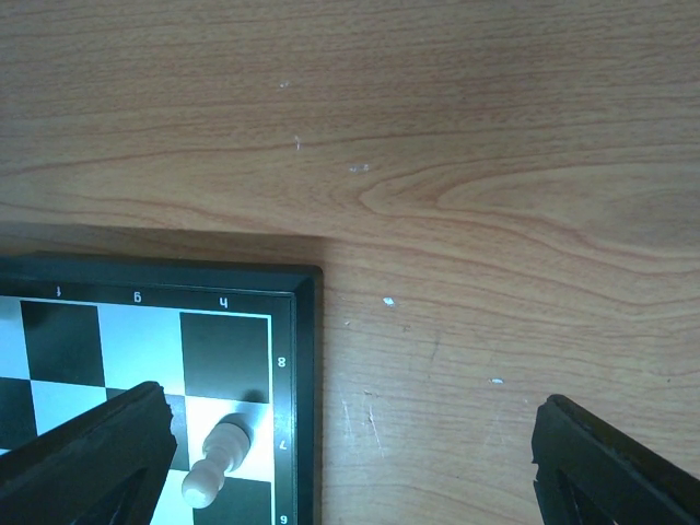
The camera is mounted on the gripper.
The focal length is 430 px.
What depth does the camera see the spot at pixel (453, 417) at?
158mm
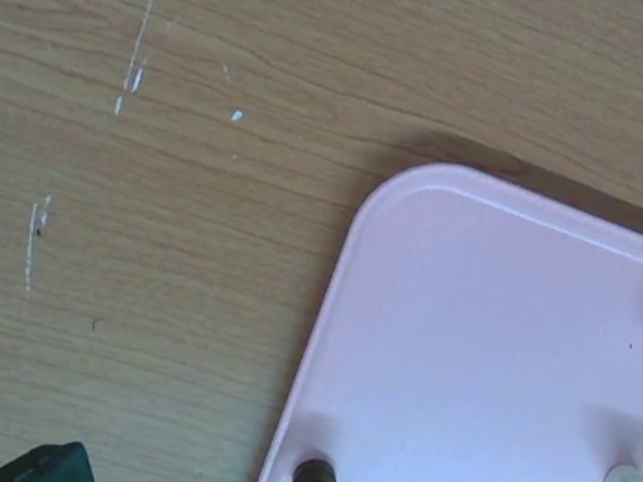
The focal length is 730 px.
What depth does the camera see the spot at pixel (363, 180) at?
267mm
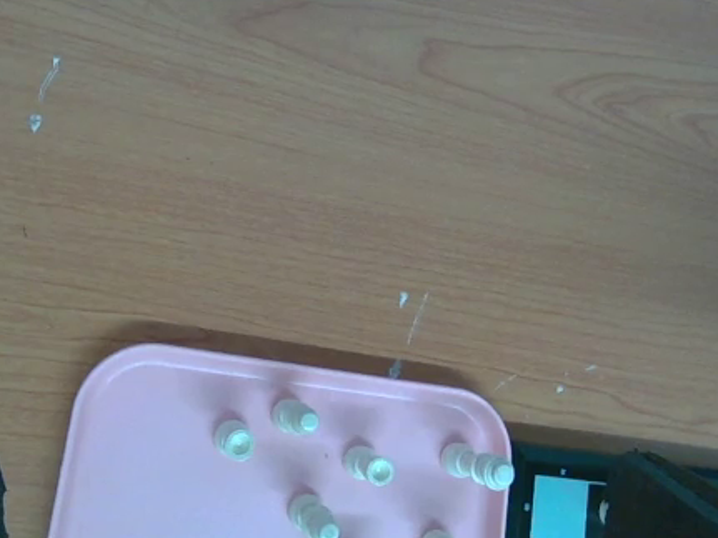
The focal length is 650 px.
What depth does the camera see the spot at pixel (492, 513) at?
348mm
